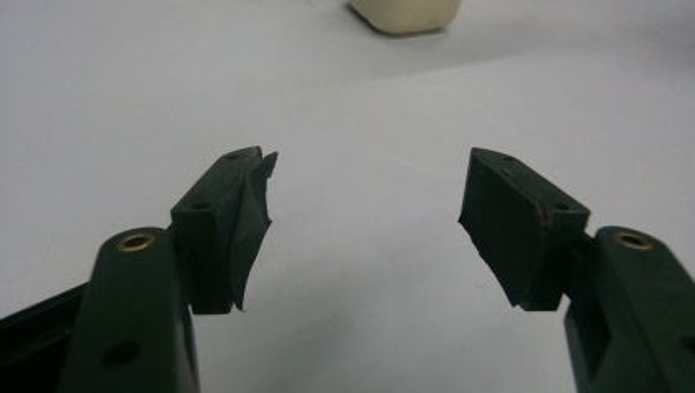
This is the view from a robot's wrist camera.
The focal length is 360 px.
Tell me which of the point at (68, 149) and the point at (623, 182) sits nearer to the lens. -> The point at (68, 149)
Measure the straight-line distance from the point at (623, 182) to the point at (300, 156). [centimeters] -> Around 18.3 cm
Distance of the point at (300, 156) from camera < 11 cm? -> No
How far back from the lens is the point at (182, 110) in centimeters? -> Around 19.5 cm
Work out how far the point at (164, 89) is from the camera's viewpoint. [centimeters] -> Around 20.5 cm
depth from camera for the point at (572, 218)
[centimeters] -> Around 7.6 cm
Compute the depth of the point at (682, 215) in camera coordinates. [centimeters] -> Around 18.9 cm
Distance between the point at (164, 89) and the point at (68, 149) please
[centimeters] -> Around 6.2 cm
